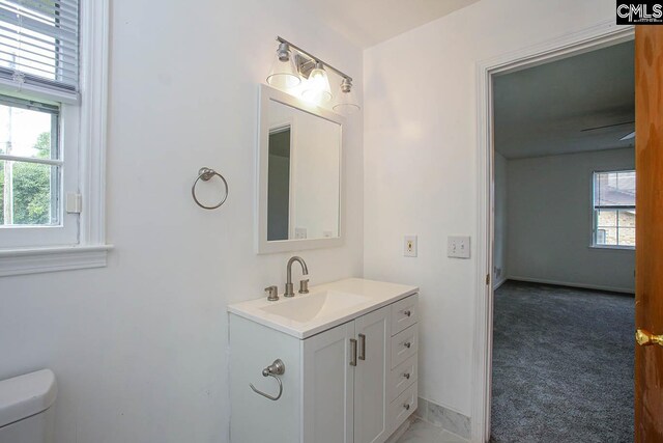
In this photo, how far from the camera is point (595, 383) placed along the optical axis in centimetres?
233

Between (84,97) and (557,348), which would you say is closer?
(84,97)

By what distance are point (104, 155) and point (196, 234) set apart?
419mm

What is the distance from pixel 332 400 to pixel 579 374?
243cm

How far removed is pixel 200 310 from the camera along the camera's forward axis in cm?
127

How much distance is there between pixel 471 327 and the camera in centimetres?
172

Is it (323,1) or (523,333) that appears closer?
(323,1)

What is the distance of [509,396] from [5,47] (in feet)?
9.91

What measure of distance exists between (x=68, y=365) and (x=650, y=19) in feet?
6.77

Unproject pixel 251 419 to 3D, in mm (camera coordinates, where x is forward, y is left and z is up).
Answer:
(1253, 327, -805)

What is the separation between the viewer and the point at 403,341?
163cm

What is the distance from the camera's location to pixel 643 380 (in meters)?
0.87

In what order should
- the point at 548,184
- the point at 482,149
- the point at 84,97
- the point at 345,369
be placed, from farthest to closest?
1. the point at 548,184
2. the point at 482,149
3. the point at 345,369
4. the point at 84,97

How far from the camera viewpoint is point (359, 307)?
136 cm

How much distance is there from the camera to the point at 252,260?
4.84 ft

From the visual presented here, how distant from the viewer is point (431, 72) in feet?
6.13

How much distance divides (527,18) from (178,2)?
165cm

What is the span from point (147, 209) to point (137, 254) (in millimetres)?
168

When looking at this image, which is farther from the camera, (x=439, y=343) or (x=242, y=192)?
(x=439, y=343)

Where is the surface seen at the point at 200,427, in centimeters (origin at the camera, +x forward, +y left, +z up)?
(126, 54, -85)

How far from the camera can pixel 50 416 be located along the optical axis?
0.83 metres

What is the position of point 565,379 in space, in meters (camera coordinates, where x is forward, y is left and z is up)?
(2.39, -1.81, -1.22)

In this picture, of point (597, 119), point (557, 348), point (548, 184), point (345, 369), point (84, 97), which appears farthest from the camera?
point (548, 184)
